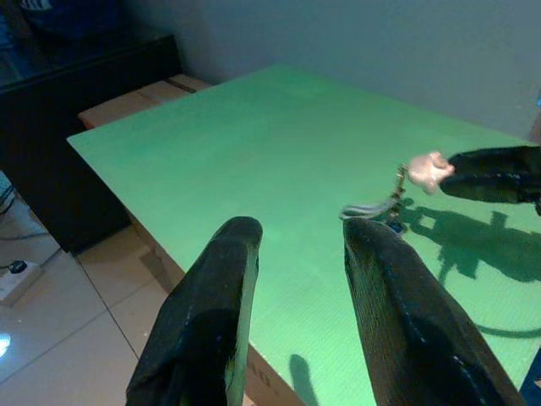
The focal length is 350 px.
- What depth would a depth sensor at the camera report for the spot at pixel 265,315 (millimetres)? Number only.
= 277
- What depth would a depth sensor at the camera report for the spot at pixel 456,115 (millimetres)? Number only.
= 507
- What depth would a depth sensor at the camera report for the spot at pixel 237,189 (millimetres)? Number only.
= 402
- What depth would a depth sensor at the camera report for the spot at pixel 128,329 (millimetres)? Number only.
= 846
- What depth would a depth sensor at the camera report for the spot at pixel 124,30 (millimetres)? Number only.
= 950
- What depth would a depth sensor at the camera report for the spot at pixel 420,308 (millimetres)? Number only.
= 60
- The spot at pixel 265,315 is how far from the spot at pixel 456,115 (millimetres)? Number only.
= 427
